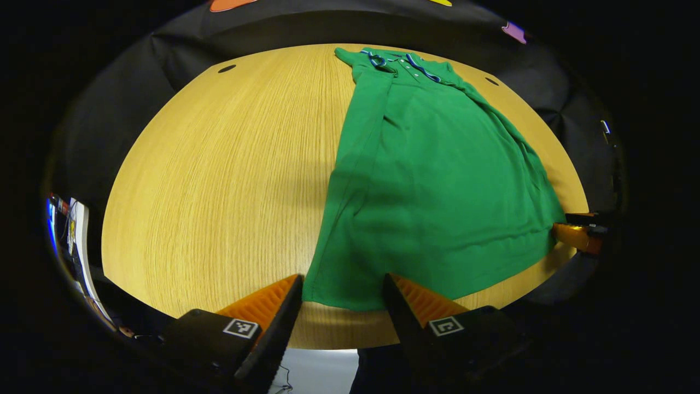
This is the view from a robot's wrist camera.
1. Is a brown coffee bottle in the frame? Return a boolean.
false
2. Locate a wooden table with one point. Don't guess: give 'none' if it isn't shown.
(219, 181)
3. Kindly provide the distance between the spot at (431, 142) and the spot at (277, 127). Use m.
0.203m
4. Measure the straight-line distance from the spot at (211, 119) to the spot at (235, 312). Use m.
0.333m
